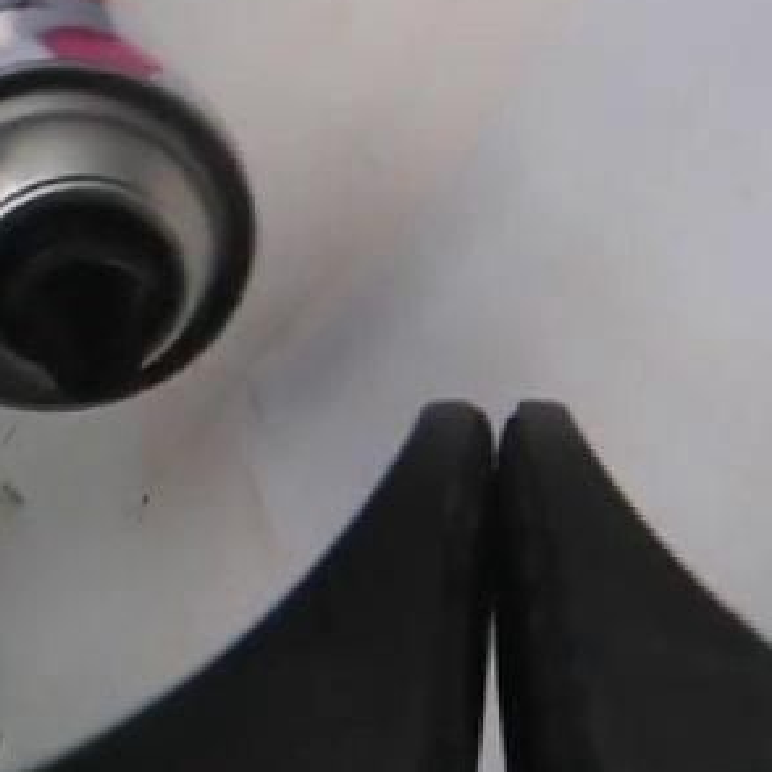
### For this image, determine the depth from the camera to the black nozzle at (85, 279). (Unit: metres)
Depth: 0.197 metres.

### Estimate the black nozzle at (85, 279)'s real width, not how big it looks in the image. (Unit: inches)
1.2 inches or so.

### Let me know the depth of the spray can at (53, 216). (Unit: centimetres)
The camera is 19.5 centimetres from the spray can at (53, 216).

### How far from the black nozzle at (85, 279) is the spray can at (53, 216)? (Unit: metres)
Roughly 0.011 metres in a straight line.

